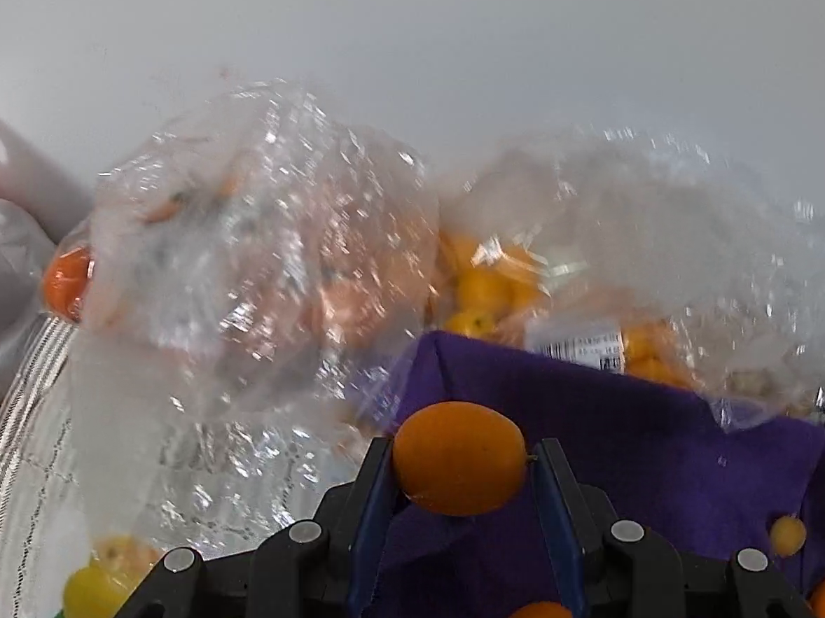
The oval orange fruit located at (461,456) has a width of 3.5 cm.
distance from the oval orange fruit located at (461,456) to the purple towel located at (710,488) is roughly 20.1 cm
